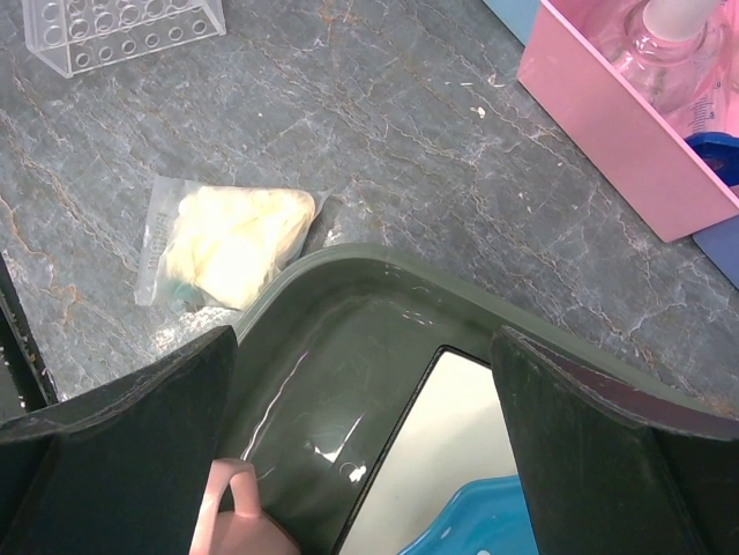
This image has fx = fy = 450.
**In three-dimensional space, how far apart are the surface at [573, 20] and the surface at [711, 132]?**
Approximately 9.8 centimeters.

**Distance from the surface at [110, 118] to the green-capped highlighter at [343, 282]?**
No green-capped highlighter in view.

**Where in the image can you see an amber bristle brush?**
Not found.

